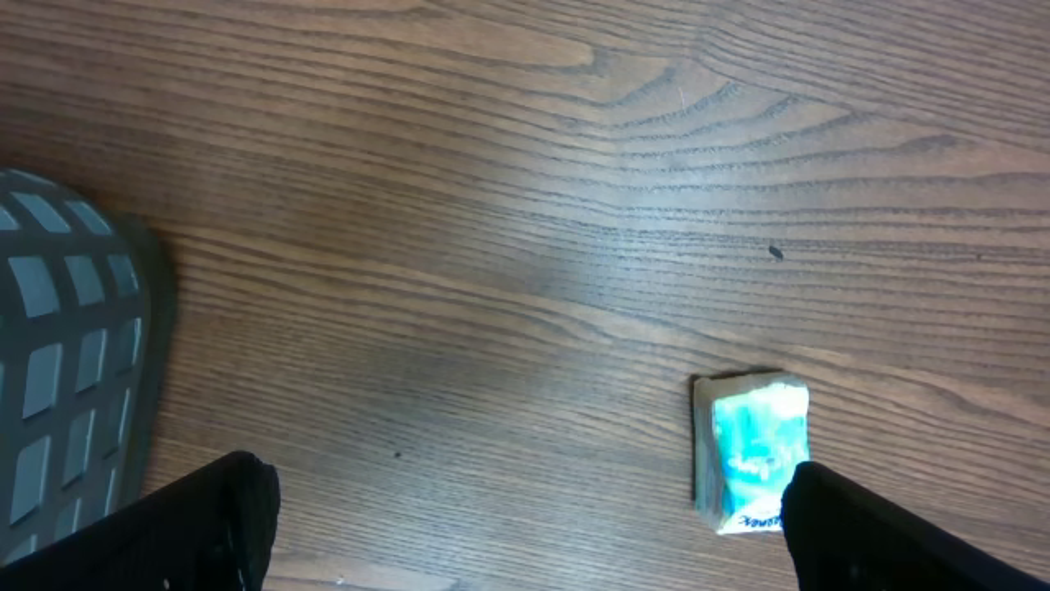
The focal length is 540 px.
[request] Taking x to grow rightward, would the offset dx = x_centre - x_object for the grey basket near (x=86, y=270) be positive or negative?
[reply] positive
[request] If each half of the frame held a separate inventory, which half's inventory, left or right, would be missing the teal plastic packet near (x=748, y=407)?
[reply] left
